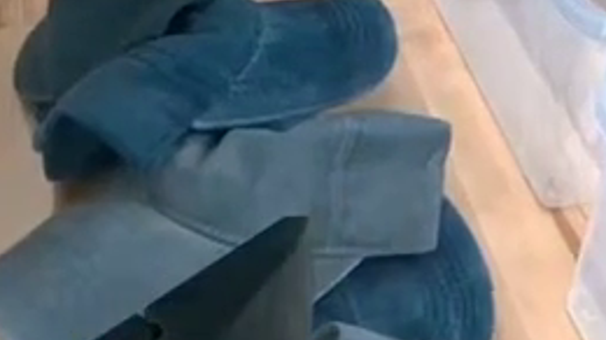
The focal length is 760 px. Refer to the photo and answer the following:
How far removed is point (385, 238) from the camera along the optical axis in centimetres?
33.4

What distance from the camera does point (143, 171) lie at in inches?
13.60

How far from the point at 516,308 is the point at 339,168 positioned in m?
0.131

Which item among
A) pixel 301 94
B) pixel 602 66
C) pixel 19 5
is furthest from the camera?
pixel 19 5

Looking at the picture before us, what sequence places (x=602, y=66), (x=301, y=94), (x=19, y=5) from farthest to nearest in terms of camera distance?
(x=19, y=5) > (x=301, y=94) > (x=602, y=66)

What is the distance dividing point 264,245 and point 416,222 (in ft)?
0.812

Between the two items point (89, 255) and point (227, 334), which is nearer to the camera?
point (227, 334)

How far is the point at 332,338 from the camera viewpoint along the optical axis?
0.872 ft

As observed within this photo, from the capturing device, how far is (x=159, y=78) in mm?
339

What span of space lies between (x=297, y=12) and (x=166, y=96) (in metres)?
0.094

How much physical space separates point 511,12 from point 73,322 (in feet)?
0.876

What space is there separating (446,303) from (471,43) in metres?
0.202

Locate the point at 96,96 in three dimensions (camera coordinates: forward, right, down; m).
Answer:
(0.335, -0.086, -0.032)

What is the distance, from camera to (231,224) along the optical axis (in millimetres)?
327

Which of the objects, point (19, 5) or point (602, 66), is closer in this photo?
point (602, 66)

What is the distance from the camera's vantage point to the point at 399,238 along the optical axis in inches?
13.23

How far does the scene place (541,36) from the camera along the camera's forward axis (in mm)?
369

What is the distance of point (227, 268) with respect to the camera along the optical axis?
0.089m

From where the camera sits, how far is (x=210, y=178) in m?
0.330

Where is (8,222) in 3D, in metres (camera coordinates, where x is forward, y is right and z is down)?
(0.421, -0.151, 0.026)

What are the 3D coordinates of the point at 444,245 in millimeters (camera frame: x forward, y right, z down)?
(358, 68, 36)

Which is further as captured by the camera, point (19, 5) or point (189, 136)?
point (19, 5)
